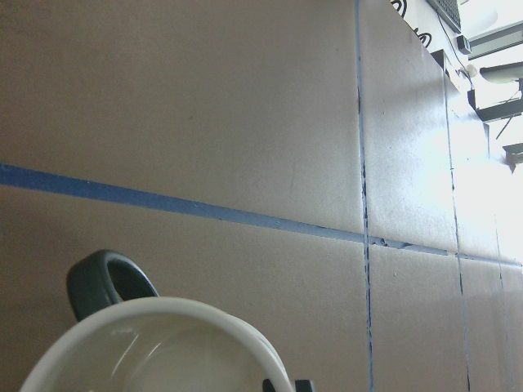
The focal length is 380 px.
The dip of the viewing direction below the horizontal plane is 41 degrees.
